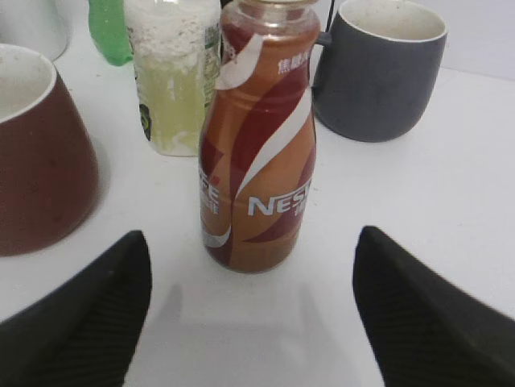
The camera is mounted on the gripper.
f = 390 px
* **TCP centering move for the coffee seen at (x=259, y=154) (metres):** right 0.003 / up 0.016
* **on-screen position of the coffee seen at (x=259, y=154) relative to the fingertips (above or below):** above
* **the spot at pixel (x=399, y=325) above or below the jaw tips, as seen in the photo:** below
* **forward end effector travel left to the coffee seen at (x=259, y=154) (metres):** 0.050
